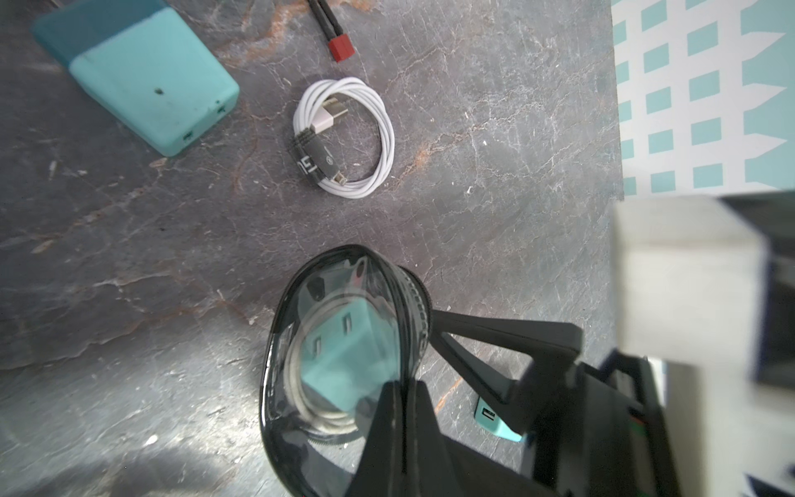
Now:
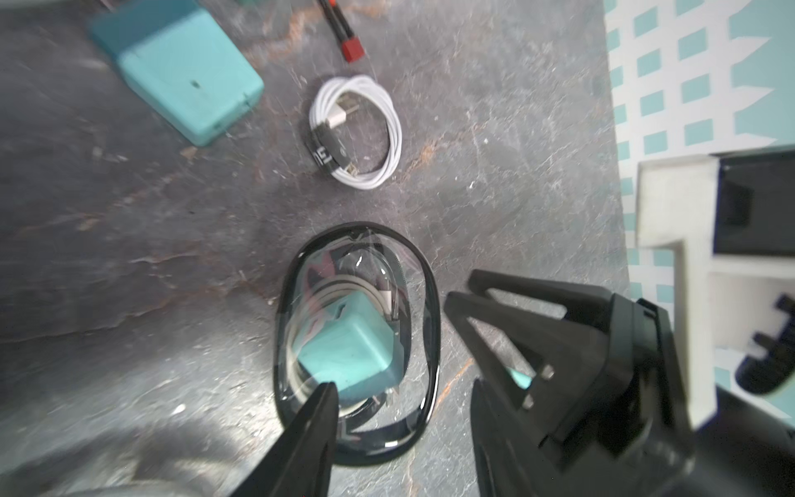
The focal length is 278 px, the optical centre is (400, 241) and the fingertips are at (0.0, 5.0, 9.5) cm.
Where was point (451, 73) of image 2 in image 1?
[448, 71]
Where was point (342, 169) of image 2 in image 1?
[329, 178]
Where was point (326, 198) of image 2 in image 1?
[312, 208]
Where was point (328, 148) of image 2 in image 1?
[313, 156]
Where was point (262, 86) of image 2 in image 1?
[237, 92]
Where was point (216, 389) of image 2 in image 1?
[192, 417]
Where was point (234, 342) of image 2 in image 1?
[212, 366]
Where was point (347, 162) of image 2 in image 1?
[334, 171]
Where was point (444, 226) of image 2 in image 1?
[439, 234]
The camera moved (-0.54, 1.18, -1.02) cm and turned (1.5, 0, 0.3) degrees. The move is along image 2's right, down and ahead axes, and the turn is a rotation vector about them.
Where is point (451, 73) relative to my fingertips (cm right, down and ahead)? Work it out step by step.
In image 1: (448, 71)
Lens distortion: small
Without the rotation = (448, 71) rotated by (-1.5, 0, -0.3) degrees = (446, 81)
Disparity in y = 81 - 73 = 8 px, too small to triangulate
Depth ≈ 24.1 cm
Right of the camera ≈ 4.3 cm
Down from the camera ≈ -13.6 cm
Offset = (right, down, depth) - fingertips = (4.3, -13.6, 24.1) - (0.0, 5.0, 9.5) = (4.3, -18.6, 14.6) cm
Would closing now pinch that exact spot? no
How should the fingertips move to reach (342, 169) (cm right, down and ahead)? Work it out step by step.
In image 1: (329, 178)
Lens distortion: small
Without the rotation = (329, 178) rotated by (-1.5, 0, -0.3) degrees = (329, 186)
Disparity in y = 186 - 169 = 17 px
Pixels from centre = 186 - 241 = -55 px
Depth = (focal length · move down - pixels from centre · move ahead) / disparity = (278 · 1.18 - (-55) · (-1.02)) / 17 = (328.04 - 56.1) / 17 = 271.94 / 17 = 16.0 cm
Right of the camera ≈ -3.4 cm
Down from the camera ≈ -3.9 cm
Offset = (right, down, depth) - fingertips = (-3.4, -3.9, 16.0) - (0.0, 5.0, 9.5) = (-3.4, -8.9, 6.5) cm
Would closing now pinch that exact spot? no
